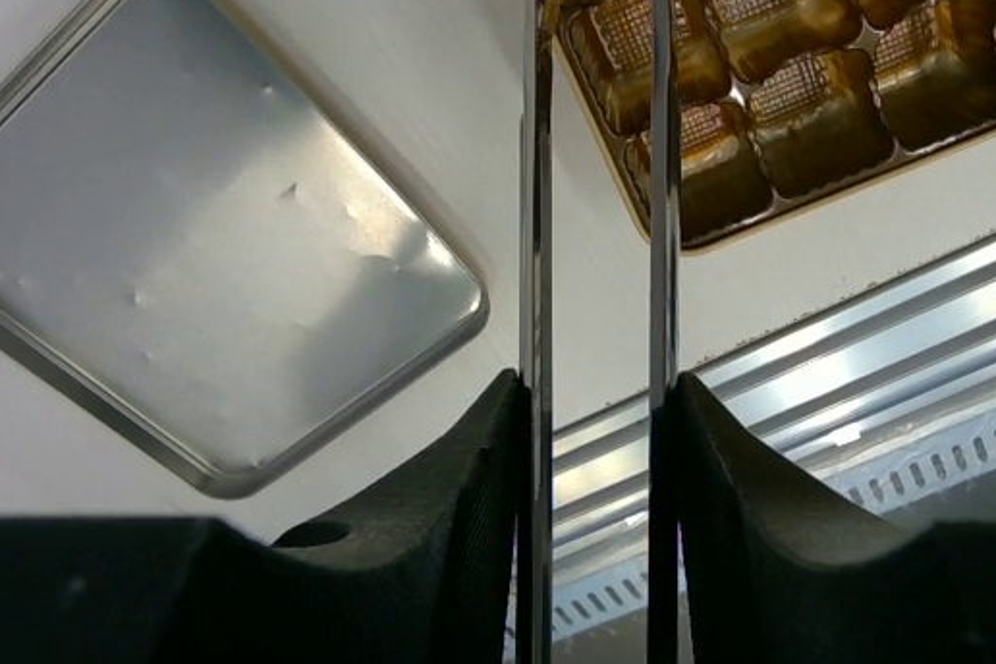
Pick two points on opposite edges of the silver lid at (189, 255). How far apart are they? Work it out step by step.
True size ≈ 19.2 cm
Opposite edges: (20, 68), (343, 427)
Size in pixels = sqrt((343 - 20)^2 + (427 - 68)^2) = 483 px
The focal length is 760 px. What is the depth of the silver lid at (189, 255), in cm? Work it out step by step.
Depth = focal length * true size / size in pixels = 760 * 19.2 / 483 = 30.2 cm
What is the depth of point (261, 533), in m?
0.390
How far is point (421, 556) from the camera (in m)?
0.065
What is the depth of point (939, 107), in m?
0.259
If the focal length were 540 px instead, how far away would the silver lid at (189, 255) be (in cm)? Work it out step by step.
Depth = focal length * true size / size in pixels = 540 * 19.2 / 483 = 21.5 cm
